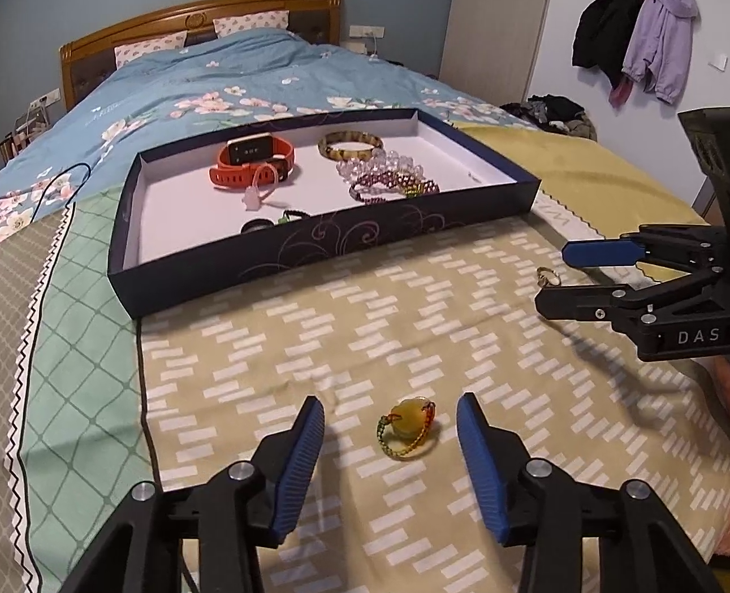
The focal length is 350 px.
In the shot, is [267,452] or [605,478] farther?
[605,478]

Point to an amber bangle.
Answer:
(350, 144)

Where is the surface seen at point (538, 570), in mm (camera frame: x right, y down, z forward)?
(30, 48, 41)

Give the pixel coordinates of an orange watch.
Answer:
(251, 157)

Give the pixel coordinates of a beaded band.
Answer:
[408,428]

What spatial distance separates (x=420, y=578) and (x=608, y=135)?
6.316ft

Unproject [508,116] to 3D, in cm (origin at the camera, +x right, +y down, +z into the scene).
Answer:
(40.3, -52.8, 85.0)

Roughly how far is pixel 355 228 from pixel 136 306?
128 millimetres

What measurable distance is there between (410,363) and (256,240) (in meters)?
0.095

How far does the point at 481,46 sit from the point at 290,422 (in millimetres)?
2568

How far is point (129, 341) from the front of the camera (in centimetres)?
14.7

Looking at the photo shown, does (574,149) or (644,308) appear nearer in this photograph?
(644,308)

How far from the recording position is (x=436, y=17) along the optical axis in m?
1.950

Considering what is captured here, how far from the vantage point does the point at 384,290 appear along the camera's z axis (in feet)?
0.607

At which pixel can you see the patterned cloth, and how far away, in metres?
(444,318), 0.173 metres

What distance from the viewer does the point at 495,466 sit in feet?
0.246

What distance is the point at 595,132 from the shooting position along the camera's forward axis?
1.357 metres

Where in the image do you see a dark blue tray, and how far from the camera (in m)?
[331, 233], 0.186 m

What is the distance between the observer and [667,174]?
1.060 m

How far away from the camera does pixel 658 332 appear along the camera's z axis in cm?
10.1

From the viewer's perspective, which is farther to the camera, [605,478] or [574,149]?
[574,149]

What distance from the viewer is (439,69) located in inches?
91.05
